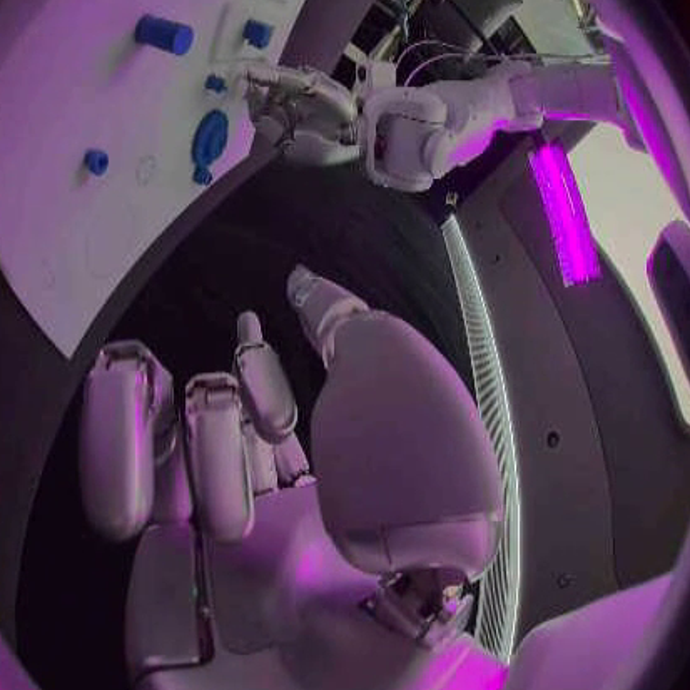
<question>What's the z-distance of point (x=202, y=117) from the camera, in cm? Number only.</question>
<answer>16.8</answer>
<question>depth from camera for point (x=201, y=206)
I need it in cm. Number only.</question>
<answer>28.8</answer>
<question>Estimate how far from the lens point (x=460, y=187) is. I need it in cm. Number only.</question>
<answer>224.1</answer>
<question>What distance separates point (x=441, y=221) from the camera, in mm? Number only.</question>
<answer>2376</answer>
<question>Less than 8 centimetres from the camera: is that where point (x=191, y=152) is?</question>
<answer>no</answer>
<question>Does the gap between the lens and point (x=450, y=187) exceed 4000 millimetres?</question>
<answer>no</answer>
